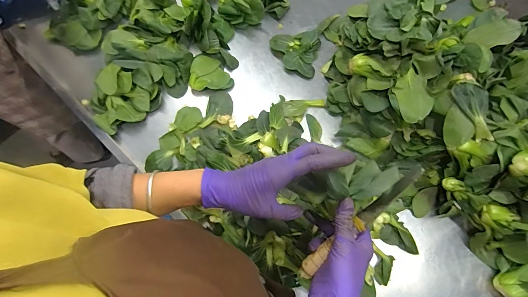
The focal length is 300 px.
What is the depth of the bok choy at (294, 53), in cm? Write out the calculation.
Edge pixels: (269, 44), (320, 44)
Physical size across the view ≈ 12.1 cm
Size in pixels = 320 - 269 = 51 px
Distance = focal length × physical size / size in pixels = 300 × 12.1 / 51 = 71.2 cm
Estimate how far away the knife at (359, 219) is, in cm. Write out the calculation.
Edge pixels: (300, 275), (420, 166)
Physical size across the view ≈ 21.7 cm
Size in pixels = √((420 - 300)² + (275 - 166)²) = 162 px
Distance = focal length × physical size / size in pixels = 300 × 21.7 / 162 = 40.2 cm
